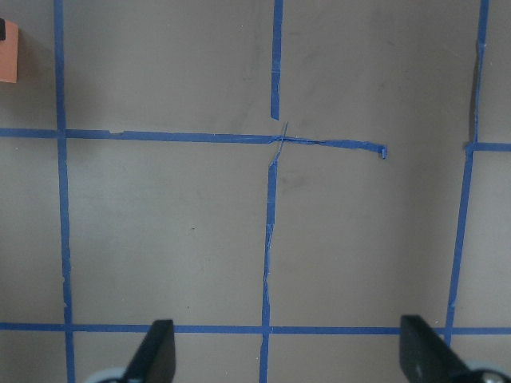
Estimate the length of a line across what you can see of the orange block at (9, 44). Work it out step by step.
Real span ≈ 6.6 cm
Edges: (9, 21), (9, 81)
Span in the image = 81 - 21 = 60 px
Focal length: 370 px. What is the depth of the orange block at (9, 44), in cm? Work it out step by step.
Distance from the camera = focal length · real span / span in the image = 370 · 6.6 / 60 = 40.7 cm
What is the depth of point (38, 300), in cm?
45.3
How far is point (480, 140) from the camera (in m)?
0.44
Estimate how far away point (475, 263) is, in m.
0.47
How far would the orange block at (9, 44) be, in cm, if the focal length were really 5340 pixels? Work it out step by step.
Distance from the camera = focal length · real span / span in the image = 5340 · 6.6 / 60 = 587.4 cm
